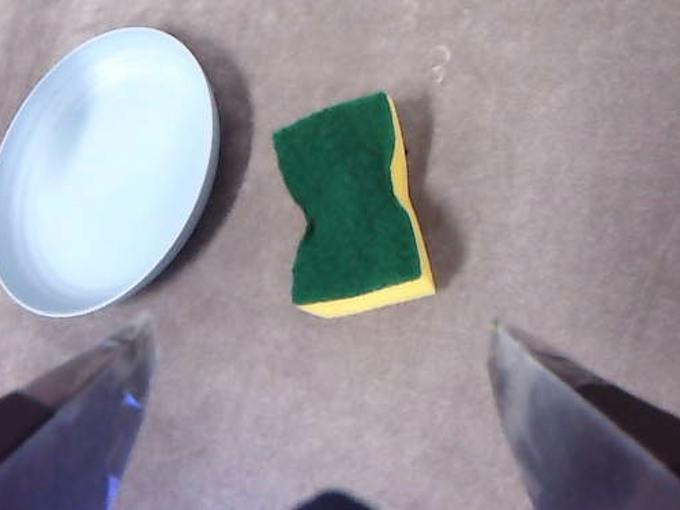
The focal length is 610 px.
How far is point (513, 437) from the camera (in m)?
0.098
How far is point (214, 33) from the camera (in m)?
0.423
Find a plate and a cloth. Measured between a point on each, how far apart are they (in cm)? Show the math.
Plate: at (100, 171), depth ≈ 42.8 cm
Cloth: at (353, 207), depth ≈ 29.6 cm
Gap in the image plane ≈ 17.2 cm
Depth gap = 42.8 - 29.6 = 13.2 cm
Total distance = √(gap in the image plane² + depth gap²) = √(17.2² + 13.2²) = 21.7 cm
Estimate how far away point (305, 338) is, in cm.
32.7
